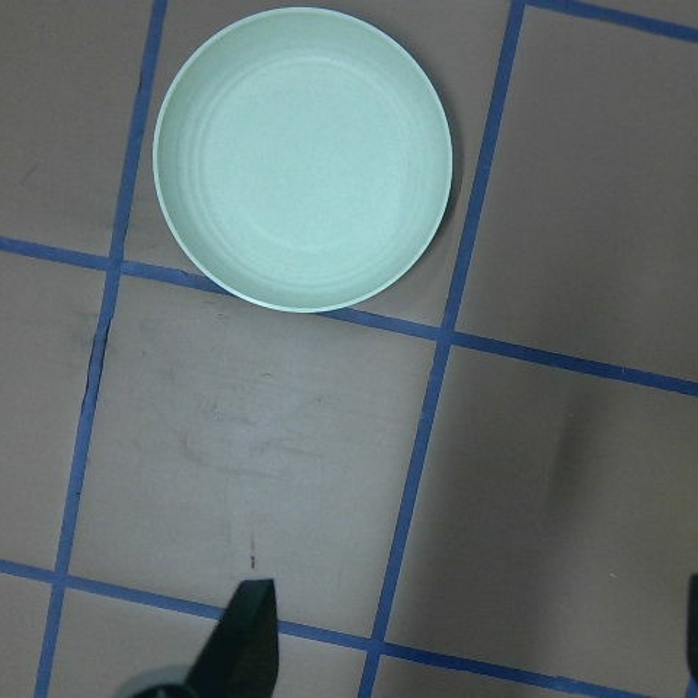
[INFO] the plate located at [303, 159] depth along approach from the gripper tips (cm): 32.9
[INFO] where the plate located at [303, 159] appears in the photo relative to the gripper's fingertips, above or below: above
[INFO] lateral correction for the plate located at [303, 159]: left
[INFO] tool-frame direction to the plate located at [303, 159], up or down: up
